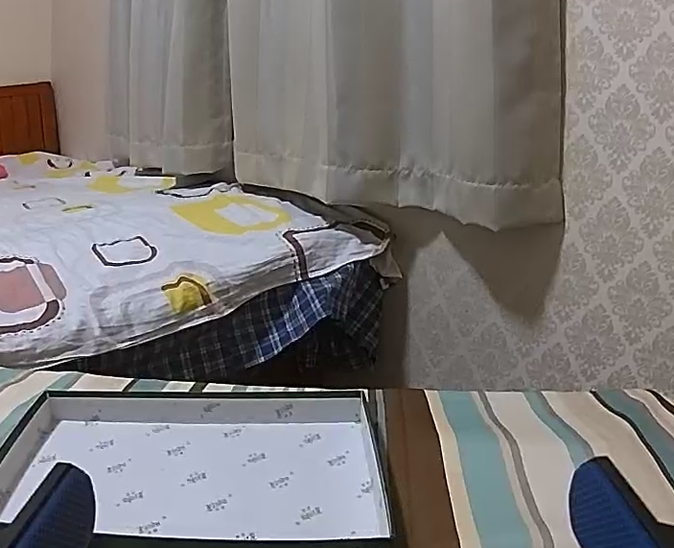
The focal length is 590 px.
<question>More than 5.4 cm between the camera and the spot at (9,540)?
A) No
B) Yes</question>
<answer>B</answer>
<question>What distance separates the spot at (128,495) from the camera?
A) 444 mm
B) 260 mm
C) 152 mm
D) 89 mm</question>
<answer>A</answer>
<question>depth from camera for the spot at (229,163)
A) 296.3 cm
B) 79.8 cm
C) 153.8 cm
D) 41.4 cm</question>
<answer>C</answer>
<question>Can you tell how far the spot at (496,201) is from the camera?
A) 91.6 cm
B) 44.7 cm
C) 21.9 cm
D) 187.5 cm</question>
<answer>A</answer>
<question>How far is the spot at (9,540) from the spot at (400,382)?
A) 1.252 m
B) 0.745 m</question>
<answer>A</answer>
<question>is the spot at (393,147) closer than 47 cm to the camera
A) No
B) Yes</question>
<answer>A</answer>
